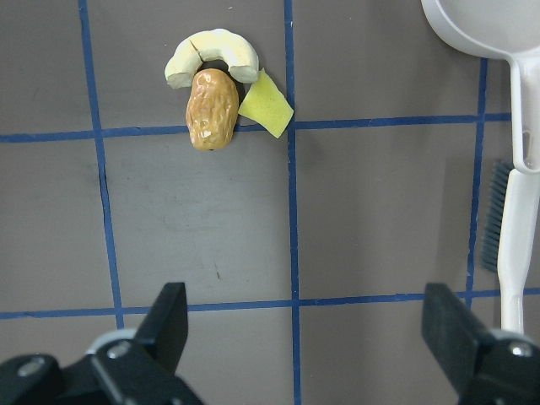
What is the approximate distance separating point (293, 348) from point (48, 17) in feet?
1.656

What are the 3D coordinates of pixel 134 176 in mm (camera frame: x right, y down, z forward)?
(-173, -31, 485)

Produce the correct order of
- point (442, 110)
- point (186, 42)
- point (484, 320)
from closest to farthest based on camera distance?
point (186, 42)
point (442, 110)
point (484, 320)

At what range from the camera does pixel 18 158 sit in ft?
1.582

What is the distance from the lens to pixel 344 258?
50.8 centimetres

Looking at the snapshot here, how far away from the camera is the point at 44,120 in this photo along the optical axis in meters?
0.469

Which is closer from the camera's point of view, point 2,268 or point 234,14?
point 234,14

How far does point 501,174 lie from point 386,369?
0.970 ft

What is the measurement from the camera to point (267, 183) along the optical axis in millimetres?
491

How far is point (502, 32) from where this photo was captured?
47.7 centimetres

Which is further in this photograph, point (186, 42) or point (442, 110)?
point (442, 110)

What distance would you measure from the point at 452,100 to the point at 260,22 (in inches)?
9.89

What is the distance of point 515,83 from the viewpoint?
0.417 meters

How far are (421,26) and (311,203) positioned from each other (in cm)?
24.7

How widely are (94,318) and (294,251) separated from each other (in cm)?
27.4

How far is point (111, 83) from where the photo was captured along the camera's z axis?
18.22 inches

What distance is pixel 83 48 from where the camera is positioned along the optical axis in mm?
456

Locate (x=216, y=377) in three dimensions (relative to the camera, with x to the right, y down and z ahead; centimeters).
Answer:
(-7.6, 23.5, 52.0)

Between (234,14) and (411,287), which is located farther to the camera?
(411,287)

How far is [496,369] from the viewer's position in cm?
9.4

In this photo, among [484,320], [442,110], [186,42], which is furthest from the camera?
[484,320]

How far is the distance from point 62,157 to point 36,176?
4.4cm

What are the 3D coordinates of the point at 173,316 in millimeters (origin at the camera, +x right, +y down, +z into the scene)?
(-31, 36, 122)
